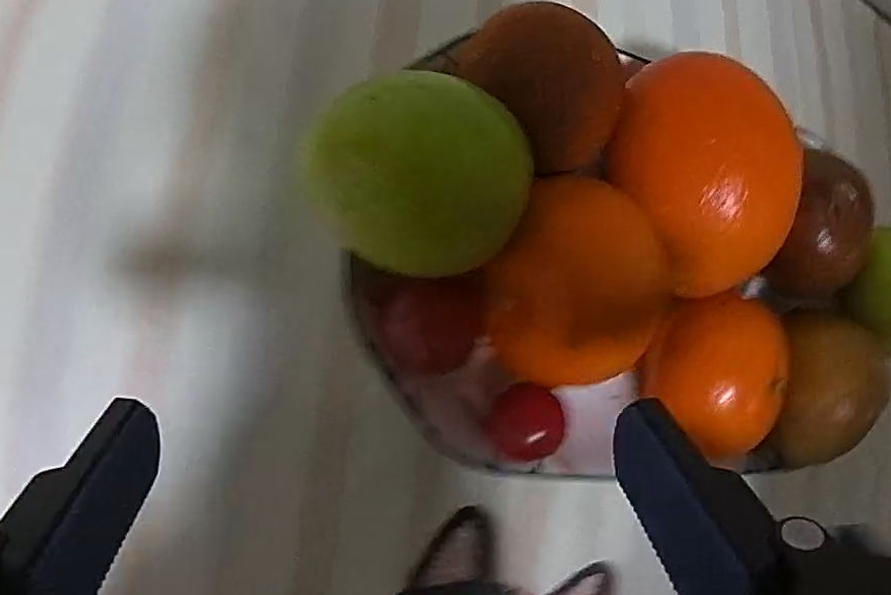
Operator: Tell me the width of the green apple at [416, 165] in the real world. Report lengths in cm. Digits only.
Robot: 5.8
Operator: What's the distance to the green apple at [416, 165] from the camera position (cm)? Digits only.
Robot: 14.6
